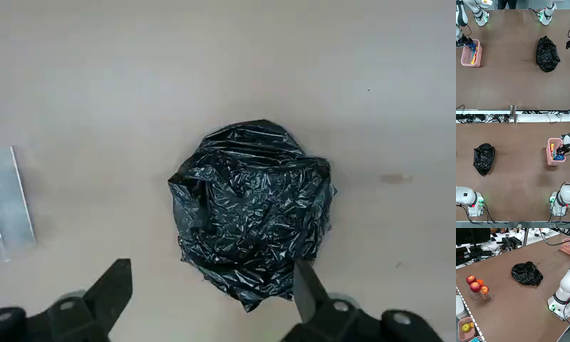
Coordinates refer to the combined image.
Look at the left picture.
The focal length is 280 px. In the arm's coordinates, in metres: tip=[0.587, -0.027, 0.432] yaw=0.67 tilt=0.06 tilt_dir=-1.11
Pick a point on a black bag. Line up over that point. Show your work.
Black bag: at (253, 214)
Spot straight below the gripper: (231, 161)
Offset right in the picture ≈ 0.046 m
Offset up in the picture ≈ -0.117 m
Picture right, in the arm's axes = (cos(yaw), sin(yaw)) = (cos(0.67), sin(0.67)) = (0.784, 0.621)
Picture up, in the arm's axes = (-sin(yaw), cos(yaw)) = (-0.621, 0.784)
Move = offset right × picture right + offset up × picture up = 0.046 × (0.784, 0.621) + (-0.117) × (-0.621, 0.784) = (0.109, -0.063) m
New position = tip + move = (0.587, -0.027) + (0.109, -0.063) = (0.696, -0.090) m
Distance to move = √(0.109² + (-0.063)²) = 0.126 m
Lined up before the move (within 0.02 m)? 0.126 ≥ 0.02, so no
